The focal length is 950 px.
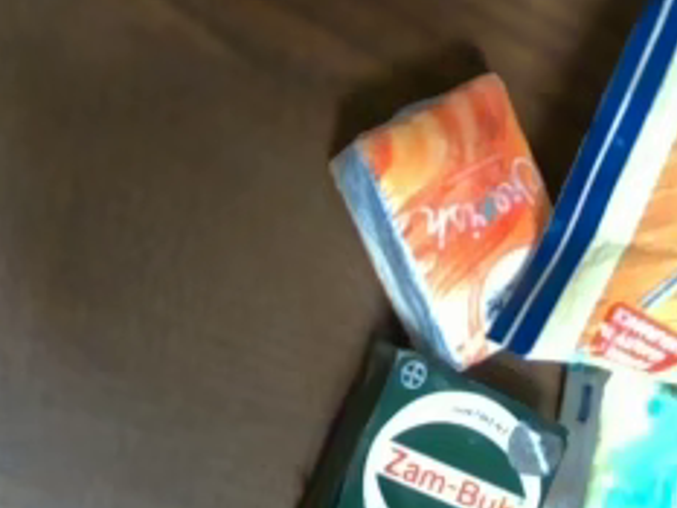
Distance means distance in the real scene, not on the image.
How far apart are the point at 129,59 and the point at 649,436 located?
19.1 cm

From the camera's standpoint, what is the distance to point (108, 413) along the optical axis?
0.27 metres

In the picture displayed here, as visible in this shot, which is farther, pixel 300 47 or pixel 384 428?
pixel 300 47

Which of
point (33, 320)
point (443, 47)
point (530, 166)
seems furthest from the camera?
point (443, 47)

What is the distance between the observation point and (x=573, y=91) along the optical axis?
0.32 m

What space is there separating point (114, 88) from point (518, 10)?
133 mm

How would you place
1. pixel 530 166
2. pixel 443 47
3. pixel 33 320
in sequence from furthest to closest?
pixel 443 47, pixel 530 166, pixel 33 320

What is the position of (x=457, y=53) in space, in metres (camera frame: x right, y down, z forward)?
(0.037, -0.063, 0.307)

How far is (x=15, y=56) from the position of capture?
267mm

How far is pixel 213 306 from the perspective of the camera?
27.8 centimetres

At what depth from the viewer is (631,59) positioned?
0.937 feet

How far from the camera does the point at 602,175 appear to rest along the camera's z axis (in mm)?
275

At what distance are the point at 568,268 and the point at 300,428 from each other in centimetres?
9.1

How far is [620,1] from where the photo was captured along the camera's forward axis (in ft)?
1.07

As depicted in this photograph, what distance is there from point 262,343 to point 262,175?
1.98 inches

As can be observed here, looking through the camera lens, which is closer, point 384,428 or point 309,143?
point 384,428

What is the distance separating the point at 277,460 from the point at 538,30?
0.533 feet

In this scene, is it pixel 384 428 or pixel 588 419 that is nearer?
pixel 384 428

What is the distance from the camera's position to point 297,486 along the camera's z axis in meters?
0.28

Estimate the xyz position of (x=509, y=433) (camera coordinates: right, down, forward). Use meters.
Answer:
(0.050, 0.054, 0.277)

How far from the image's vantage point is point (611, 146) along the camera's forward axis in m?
0.28

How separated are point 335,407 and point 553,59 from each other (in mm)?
135

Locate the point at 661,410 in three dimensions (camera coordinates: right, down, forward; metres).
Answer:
(0.098, 0.048, 0.288)
